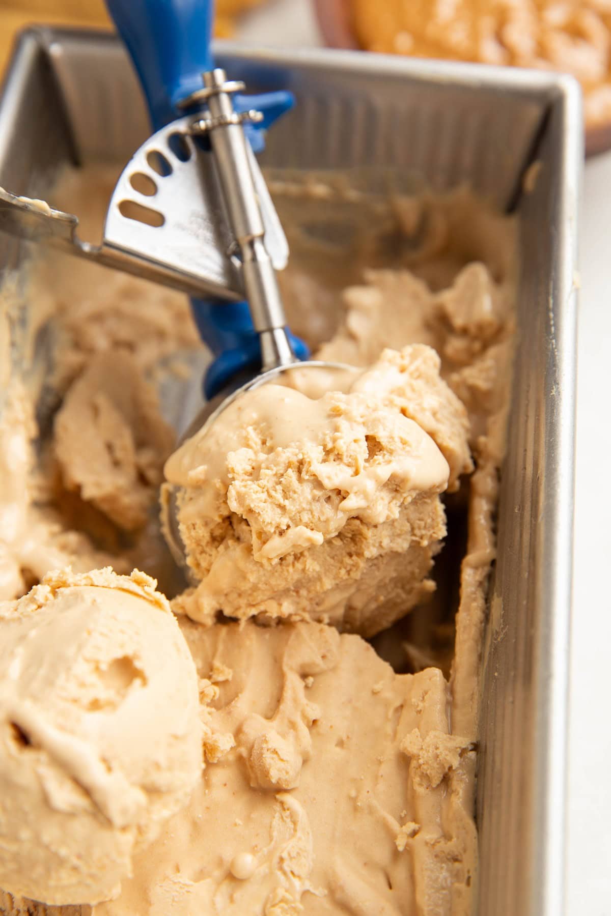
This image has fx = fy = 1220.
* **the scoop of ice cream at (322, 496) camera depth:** 21 cm
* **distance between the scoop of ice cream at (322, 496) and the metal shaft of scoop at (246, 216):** 6 cm
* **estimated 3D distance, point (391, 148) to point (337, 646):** 12 cm
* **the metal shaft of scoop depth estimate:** 24 cm
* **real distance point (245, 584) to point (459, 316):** 8 cm
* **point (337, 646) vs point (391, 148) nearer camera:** point (337, 646)
